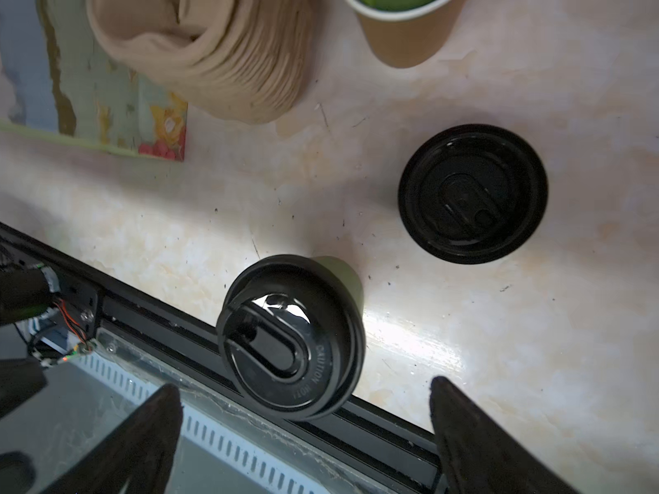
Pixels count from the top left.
Looking through the wrist camera, the vertical separation between the gripper's forward line and the black lid at (474, 179) is 0.032 m up.
The up/down move of the end effector in its own frame that lines it up with the black frame rail is 0.188 m down.
Projected onto the approach axis, the distance from the fingertips to the black frame rail comes to 0.095 m.
Measured sideways from the fingers, the position of the black lid at (474, 179) is 0.124 m to the right.
